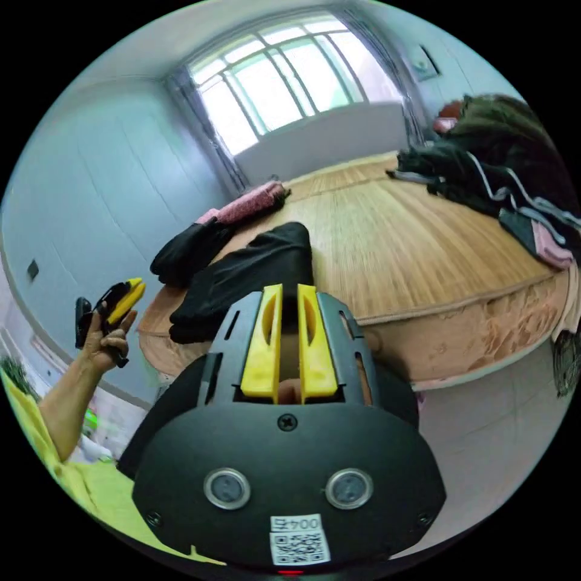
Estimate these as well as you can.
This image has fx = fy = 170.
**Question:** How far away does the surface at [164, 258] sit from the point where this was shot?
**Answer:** Looks like 23.3 in.

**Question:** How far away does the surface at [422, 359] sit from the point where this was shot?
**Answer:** Looks like 7.3 in.

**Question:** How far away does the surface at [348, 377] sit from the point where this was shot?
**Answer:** Looks like 2.5 in.

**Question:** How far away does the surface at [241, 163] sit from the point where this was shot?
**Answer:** Looks like 75.0 in.

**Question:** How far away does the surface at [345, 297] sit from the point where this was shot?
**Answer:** Looks like 10.4 in.

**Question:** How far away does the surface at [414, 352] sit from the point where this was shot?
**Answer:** Looks like 7.3 in.

